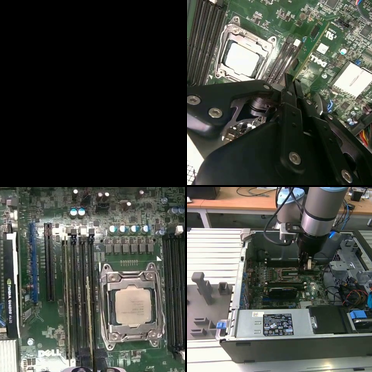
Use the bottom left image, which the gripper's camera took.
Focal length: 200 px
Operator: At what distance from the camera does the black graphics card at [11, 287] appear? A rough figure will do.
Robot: 162 mm
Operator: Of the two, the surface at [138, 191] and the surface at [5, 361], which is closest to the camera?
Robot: the surface at [5, 361]
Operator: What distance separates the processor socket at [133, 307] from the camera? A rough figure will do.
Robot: 242 mm
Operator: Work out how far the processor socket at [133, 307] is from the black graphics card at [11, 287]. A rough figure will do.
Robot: 143 mm
